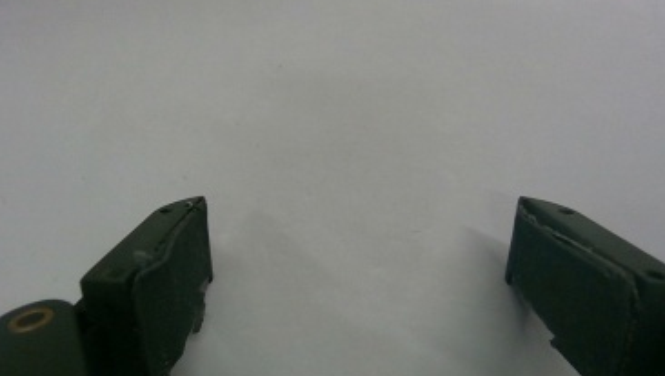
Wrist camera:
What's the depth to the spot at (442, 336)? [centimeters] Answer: 10.2
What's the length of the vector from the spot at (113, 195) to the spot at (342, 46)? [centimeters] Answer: 9.4
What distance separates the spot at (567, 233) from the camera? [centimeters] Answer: 7.6
